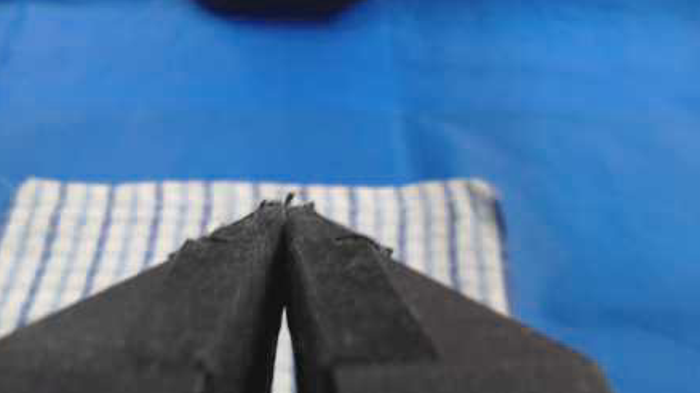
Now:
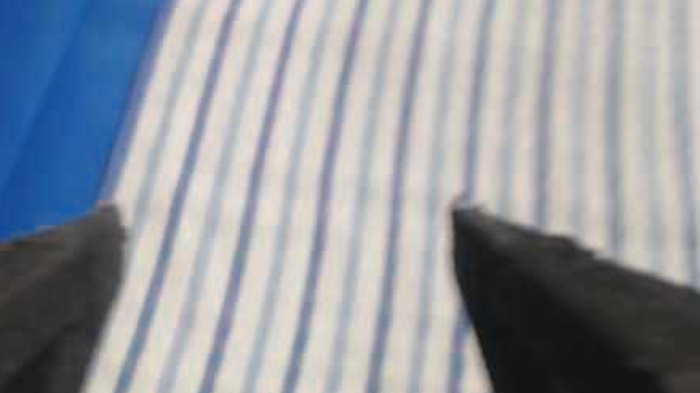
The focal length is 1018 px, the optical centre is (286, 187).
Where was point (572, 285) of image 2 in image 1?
on the gripper
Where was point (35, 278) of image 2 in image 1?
on the gripper
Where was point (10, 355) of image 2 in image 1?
on the gripper
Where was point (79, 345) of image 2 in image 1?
on the gripper
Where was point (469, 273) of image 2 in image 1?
on the gripper
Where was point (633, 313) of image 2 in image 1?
on the gripper
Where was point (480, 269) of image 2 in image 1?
on the gripper
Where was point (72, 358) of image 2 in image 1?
on the gripper
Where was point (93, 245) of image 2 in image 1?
on the gripper
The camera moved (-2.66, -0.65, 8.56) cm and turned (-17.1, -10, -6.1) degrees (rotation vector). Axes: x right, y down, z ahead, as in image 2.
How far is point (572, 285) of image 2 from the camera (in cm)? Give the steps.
In image 1: it moves with the camera, so can't triangulate
Depth ≈ 11.7 cm
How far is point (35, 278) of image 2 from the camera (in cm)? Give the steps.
In image 1: it moves with the camera, so can't triangulate
Depth ≈ 12.5 cm
